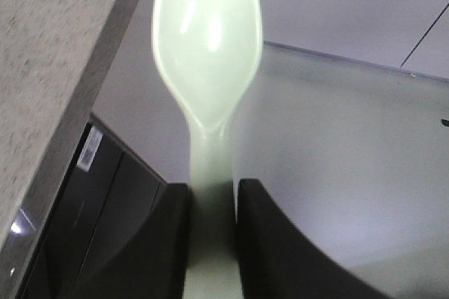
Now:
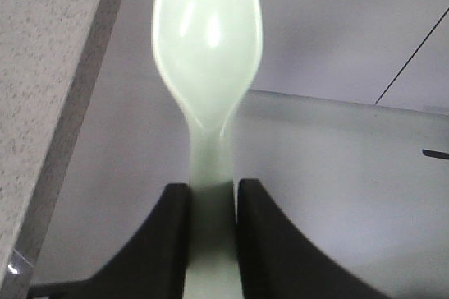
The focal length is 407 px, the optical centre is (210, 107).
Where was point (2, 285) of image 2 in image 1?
[85, 70]
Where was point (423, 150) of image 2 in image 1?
[443, 120]
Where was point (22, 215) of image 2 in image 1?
[103, 20]
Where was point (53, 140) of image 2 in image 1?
out of view
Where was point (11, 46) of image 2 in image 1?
out of view
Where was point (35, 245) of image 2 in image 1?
[108, 55]
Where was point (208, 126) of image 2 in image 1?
moved
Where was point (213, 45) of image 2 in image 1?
moved
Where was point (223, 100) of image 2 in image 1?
moved
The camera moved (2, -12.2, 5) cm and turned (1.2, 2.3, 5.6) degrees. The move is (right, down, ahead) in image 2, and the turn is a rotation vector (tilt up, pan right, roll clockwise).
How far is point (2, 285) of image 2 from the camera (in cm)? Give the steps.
Match in image 1: (85, 70)
Lens distortion: small
Without the rotation = (85, 70) rotated by (-1.2, -2.3, -5.6) degrees = (64, 91)
Shift in y = 91 - 285 = -194 px
Pixels from centre = 91 - 107 = -16 px
Depth = (focal length * move down - pixels from centre * move ahead) / shift = (407 * (-12.2) - (-16) * 5) / (-194) = (-4965.4 - (-80)) / (-194) = -4885.4 / (-194) = 25.2 cm
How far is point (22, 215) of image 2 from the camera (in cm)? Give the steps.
Match in image 1: (103, 20)
Lens distortion: small
Without the rotation = (103, 20) rotated by (-1.2, -2.3, -5.6) degrees = (78, 40)
Shift in y = 40 - 215 = -175 px
Pixels from centre = 40 - 107 = -67 px
Depth = (focal length * move down - pixels from centre * move ahead) / shift = (407 * (-12.2) - (-67) * 5) / (-175) = (-4965.4 - (-335)) / (-175) = -4630.4 / (-175) = 26.5 cm
